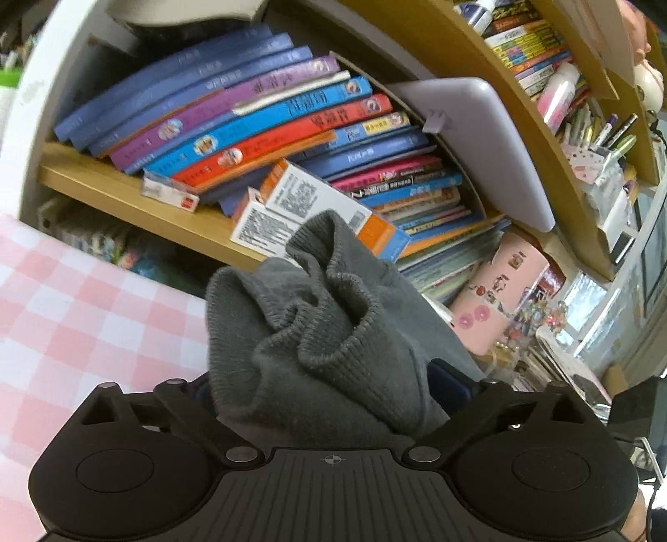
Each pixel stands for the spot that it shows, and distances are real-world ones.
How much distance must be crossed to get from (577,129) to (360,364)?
533 millimetres

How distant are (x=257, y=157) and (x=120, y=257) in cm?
16.1

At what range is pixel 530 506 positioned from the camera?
1.47 inches

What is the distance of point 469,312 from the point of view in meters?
0.38

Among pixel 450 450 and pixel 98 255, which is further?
pixel 98 255

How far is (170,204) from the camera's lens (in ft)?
0.77

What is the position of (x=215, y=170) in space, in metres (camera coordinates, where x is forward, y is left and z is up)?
(0.260, 0.110, 0.109)

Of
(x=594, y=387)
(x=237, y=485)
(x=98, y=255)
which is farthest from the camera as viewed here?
(x=594, y=387)

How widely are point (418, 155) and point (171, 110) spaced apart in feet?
0.86

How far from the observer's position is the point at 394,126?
29.4 cm

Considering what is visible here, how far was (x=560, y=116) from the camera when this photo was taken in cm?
28.8

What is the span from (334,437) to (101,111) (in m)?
0.32

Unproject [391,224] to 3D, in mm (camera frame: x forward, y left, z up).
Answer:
(288, -54, 60)

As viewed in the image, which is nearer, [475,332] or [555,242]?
[475,332]

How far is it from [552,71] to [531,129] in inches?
6.30

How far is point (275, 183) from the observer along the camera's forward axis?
0.24m

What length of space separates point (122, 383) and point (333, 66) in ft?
1.00

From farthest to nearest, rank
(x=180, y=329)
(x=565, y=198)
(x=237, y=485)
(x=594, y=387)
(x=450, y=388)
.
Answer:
(x=594, y=387) > (x=565, y=198) > (x=180, y=329) > (x=450, y=388) > (x=237, y=485)

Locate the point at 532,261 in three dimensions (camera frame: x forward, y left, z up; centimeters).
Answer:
(33.8, -25.2, 3.4)

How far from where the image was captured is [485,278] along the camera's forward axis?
1.225ft

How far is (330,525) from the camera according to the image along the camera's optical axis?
4.1 centimetres

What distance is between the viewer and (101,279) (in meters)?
0.17

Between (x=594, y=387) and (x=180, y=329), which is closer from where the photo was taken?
(x=180, y=329)
